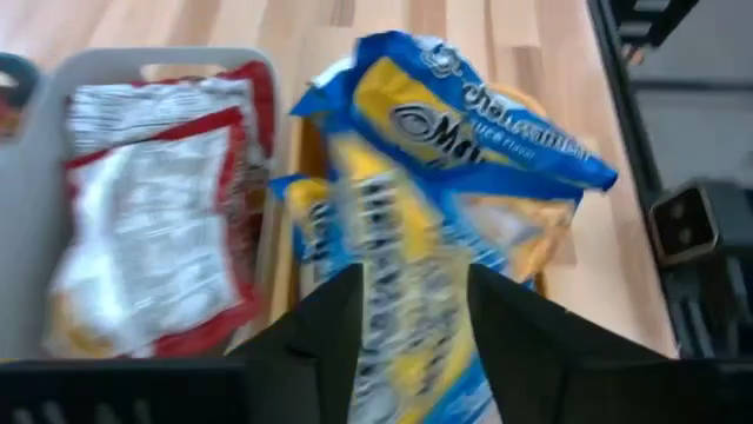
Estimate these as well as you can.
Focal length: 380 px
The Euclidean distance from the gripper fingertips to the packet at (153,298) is 15 cm.
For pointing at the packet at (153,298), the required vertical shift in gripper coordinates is down.
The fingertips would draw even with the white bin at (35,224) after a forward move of 11 cm.
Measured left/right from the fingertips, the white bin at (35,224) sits 21 cm left.
